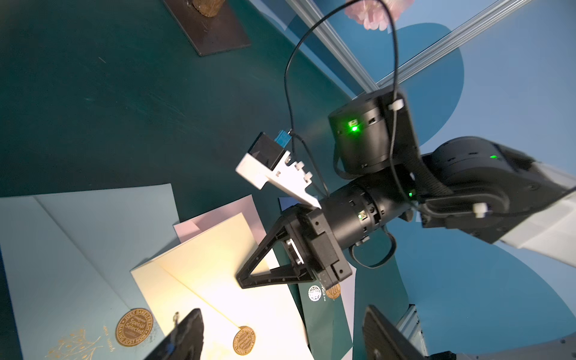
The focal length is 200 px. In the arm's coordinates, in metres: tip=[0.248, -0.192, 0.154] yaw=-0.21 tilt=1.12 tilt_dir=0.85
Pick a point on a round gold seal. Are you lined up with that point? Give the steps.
Round gold seal: at (135, 324)
Where the gripper would land if lowered straight down: (174, 303)
Offset right in the picture ≈ -0.028 m
Offset up in the picture ≈ -0.013 m
Picture right, in the arm's axes = (cos(yaw), sin(yaw)) = (cos(-0.21), sin(-0.21)) = (0.978, -0.208)
Picture up, in the arm's axes = (-sin(yaw), cos(yaw)) = (0.208, 0.978)
Move = offset right × picture right + offset up × picture up = -0.028 × (0.978, -0.208) + (-0.013) × (0.208, 0.978) = (-0.030, -0.007) m
Target = tip + move = (0.248, -0.192) + (-0.030, -0.007) = (0.218, -0.199) m
Distance to move = √((-0.030)² + (-0.007)²) = 0.031 m
Lined up (within 0.02 m)? 0.031 ≥ 0.02, so no
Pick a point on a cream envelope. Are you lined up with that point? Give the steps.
Cream envelope: at (201, 265)
Where the gripper would land if lowered straight down: (174, 303)
Offset right in the picture ≈ 0.017 m
Offset up in the picture ≈ 0.032 m
Picture right, in the arm's axes = (cos(yaw), sin(yaw)) = (cos(-0.21), sin(-0.21)) = (0.978, -0.208)
Picture up, in the arm's axes = (-sin(yaw), cos(yaw)) = (0.208, 0.978)
Move = offset right × picture right + offset up × picture up = 0.017 × (0.978, -0.208) + 0.032 × (0.208, 0.978) = (0.023, 0.028) m
Target = tip + move = (0.248, -0.192) + (0.023, 0.028) = (0.271, -0.164) m
Distance to move = √(0.023² + 0.028²) = 0.036 m
Lined up (within 0.02 m)? 0.036 ≥ 0.02, so no
